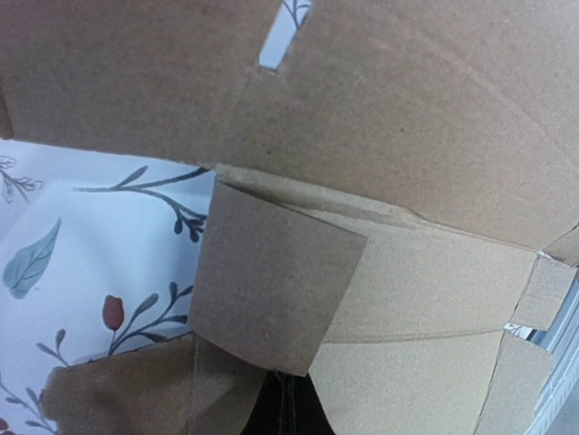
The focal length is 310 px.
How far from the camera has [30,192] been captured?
75mm

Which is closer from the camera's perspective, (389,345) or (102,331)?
(102,331)

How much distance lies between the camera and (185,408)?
3.24 inches

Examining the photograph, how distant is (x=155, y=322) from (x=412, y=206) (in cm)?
9.2

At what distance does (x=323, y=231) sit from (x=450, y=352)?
107 millimetres

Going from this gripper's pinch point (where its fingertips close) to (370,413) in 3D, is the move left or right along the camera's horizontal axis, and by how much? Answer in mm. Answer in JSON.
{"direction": "right", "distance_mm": 34}

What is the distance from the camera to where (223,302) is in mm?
75

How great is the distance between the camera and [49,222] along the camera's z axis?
77mm

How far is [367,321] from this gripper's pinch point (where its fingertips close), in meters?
0.03

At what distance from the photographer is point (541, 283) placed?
143 mm

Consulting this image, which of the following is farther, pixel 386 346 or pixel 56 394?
pixel 386 346

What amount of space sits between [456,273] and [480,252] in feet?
0.06

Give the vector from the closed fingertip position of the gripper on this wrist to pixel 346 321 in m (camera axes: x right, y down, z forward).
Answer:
(0.020, -0.016, 0.007)

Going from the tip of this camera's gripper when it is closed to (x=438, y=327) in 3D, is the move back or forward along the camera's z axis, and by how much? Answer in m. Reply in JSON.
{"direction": "forward", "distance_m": 0.024}

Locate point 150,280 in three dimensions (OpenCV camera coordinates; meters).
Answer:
(-0.042, 0.021, 0.088)

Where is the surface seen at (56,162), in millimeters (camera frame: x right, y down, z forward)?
(-73, -16, 79)

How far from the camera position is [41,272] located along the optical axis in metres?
0.08

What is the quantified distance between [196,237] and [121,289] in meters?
0.03

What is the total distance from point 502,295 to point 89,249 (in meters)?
0.18

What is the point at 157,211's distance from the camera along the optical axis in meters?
0.09

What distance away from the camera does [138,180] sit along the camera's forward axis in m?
0.09

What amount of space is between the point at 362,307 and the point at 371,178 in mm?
45

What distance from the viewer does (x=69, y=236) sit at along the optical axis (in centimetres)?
8.0

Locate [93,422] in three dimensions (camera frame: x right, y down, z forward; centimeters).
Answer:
(-6.2, 6.7, 7.0)

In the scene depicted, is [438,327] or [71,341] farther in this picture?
[438,327]
